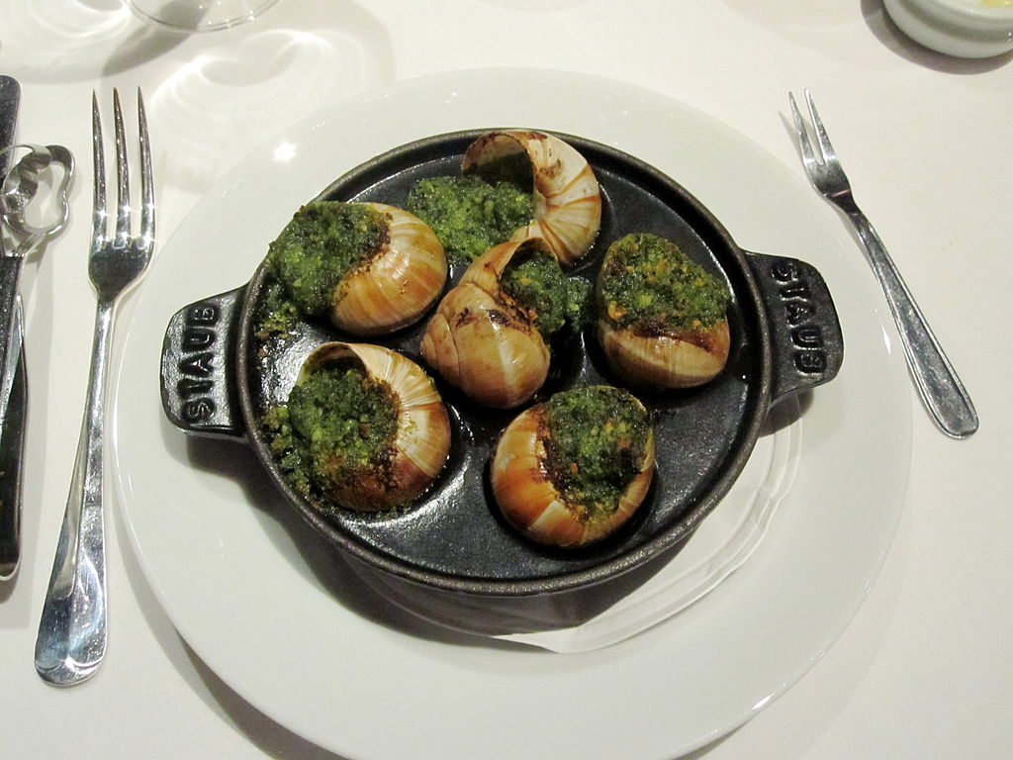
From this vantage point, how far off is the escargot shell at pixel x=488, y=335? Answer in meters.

0.247

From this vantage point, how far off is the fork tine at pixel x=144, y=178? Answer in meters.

0.341

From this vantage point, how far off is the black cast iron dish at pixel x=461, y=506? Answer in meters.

0.259

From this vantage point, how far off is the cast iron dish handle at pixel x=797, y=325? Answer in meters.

0.269

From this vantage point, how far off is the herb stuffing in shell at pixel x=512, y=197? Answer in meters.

0.281

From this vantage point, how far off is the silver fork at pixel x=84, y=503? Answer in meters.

0.292

